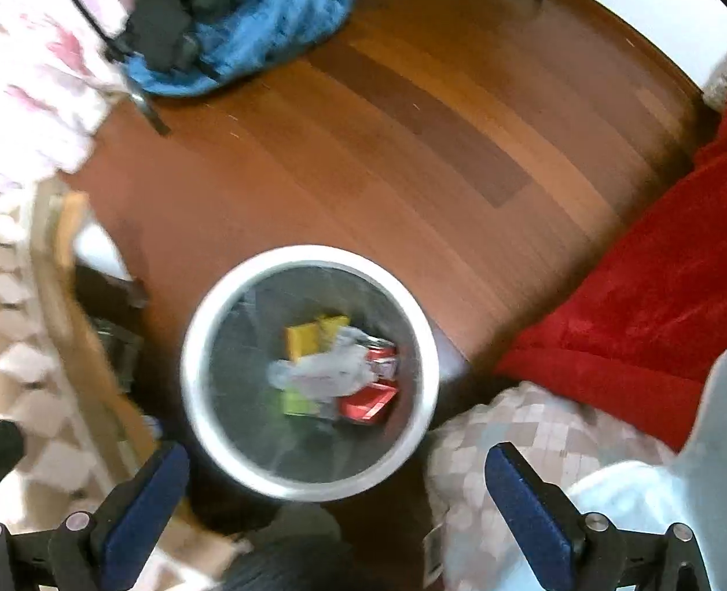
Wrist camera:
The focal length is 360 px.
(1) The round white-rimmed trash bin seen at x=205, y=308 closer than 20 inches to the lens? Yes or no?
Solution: Yes.
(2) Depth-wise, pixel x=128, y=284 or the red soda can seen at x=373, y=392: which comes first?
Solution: The red soda can seen at x=373, y=392.
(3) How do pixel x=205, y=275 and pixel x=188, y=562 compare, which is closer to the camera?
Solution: Pixel x=188, y=562.
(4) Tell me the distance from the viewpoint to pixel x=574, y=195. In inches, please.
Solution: 25.0 inches.
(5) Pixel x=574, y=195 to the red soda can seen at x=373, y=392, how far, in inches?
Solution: 22.9 inches.
